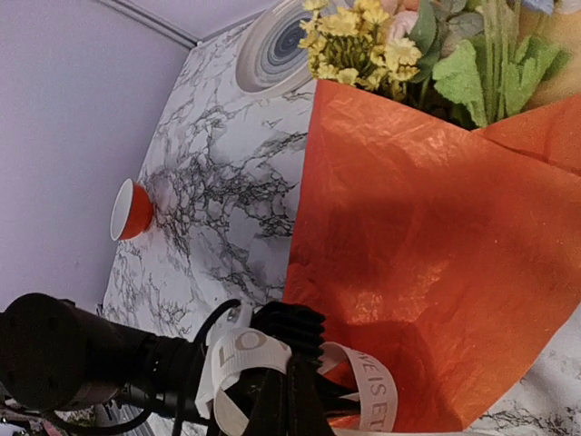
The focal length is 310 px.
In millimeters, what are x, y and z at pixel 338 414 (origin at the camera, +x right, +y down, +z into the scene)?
(33, 121, 162)

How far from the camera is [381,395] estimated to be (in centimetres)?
14.5

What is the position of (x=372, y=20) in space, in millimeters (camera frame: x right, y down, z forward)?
(62, -134, 181)

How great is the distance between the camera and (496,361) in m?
0.120

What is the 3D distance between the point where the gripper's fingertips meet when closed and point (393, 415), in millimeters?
96

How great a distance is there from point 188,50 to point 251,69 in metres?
0.453

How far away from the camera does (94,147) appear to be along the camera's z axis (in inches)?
25.16

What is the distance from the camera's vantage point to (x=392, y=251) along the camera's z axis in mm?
187

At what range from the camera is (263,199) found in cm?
33.0

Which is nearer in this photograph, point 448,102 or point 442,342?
point 442,342

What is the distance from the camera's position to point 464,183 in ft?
0.526

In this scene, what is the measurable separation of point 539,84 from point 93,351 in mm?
281

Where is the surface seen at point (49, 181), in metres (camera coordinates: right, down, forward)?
(-0.538, -0.079, 0.581)

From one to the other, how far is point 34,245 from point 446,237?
80.1 centimetres

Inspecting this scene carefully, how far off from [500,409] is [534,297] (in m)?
0.077

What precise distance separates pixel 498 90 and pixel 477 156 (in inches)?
1.75

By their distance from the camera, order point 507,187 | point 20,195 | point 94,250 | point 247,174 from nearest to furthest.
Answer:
point 507,187, point 247,174, point 20,195, point 94,250

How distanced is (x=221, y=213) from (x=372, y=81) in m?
0.245

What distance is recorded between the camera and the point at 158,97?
714mm

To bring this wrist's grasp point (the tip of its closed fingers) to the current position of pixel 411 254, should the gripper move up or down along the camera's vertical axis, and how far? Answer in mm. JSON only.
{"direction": "up", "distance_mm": 28}

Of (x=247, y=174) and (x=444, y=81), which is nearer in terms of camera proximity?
(x=444, y=81)

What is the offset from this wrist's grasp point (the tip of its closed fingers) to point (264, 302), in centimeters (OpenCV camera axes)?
(-1.9, 3.1, 19.7)

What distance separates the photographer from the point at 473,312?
0.464ft

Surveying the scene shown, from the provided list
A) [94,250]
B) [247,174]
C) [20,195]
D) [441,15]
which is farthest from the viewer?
[94,250]

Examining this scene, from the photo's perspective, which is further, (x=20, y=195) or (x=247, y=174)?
(x=20, y=195)

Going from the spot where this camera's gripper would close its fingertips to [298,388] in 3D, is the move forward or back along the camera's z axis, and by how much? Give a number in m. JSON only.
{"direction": "back", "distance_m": 0.019}

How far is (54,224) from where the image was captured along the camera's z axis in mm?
606
